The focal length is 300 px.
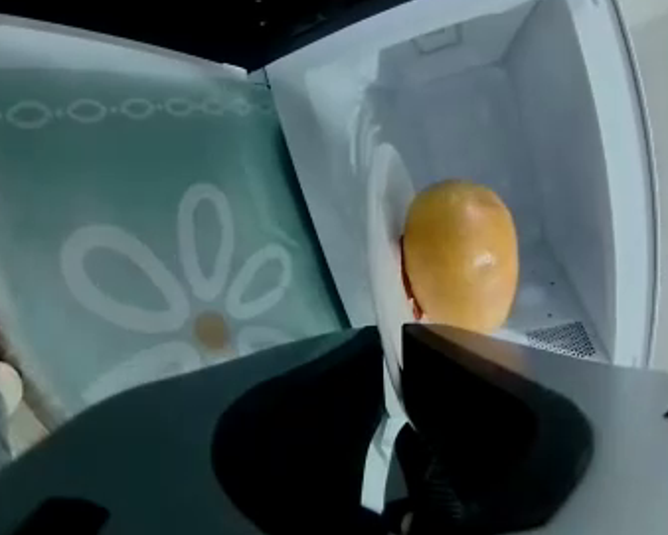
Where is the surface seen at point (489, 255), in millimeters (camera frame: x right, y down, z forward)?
(72, -3, 129)

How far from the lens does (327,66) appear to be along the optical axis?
17.0cm

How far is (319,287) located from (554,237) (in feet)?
1.004

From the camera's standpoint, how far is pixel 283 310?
21.4cm

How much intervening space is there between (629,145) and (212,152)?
252mm

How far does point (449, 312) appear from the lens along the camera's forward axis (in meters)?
0.144

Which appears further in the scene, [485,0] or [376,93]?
[376,93]

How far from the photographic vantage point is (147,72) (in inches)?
4.92

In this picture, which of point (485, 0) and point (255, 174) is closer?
point (485, 0)

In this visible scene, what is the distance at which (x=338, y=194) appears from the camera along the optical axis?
0.207 metres

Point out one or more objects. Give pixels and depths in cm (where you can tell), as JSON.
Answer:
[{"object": "bun", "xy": [459, 253], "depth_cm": 13.0}, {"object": "edge-on plate", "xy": [390, 279]}]

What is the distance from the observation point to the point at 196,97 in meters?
0.155

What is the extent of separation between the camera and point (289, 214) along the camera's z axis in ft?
0.749

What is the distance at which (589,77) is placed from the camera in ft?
0.342

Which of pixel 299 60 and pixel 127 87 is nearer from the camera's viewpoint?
pixel 127 87

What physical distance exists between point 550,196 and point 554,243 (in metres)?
0.063

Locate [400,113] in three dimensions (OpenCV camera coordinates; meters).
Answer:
(0.090, -0.213, 0.368)

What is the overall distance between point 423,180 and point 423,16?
28.7 centimetres
